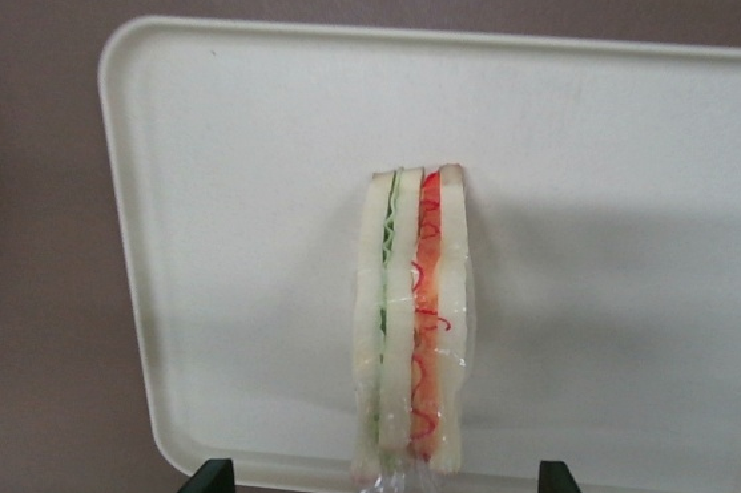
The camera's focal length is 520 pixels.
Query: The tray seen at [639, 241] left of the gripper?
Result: No.
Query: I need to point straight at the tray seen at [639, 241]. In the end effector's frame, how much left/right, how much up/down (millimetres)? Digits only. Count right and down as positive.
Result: [121, -66]
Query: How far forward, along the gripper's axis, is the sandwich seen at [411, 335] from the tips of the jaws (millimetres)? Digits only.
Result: 56
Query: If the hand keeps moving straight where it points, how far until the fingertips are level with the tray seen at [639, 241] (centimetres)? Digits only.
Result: 11
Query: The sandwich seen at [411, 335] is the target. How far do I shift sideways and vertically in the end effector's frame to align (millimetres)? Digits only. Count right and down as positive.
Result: [5, -30]
